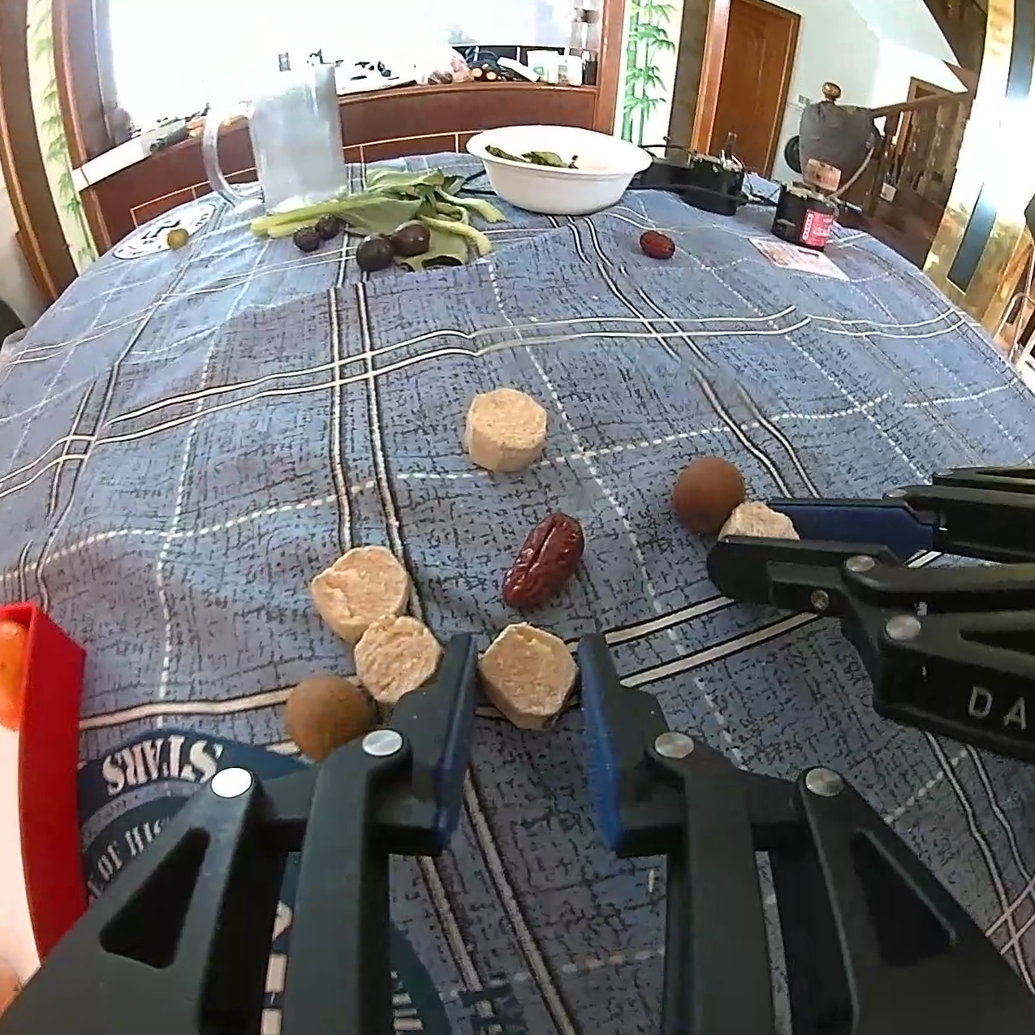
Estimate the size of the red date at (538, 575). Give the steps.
Actual span ≈ 3.0 cm
Edge pixels: (518, 609), (573, 517)
Apparent span = √((573 − 518)² + (609 − 517)²) = 107 px
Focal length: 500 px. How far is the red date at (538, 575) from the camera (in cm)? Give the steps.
Depth = focal length × actual span / apparent span = 500 × 3.0 / 107 = 14.0 cm
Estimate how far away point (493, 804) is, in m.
0.105
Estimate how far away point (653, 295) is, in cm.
25.9
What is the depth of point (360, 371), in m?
0.203
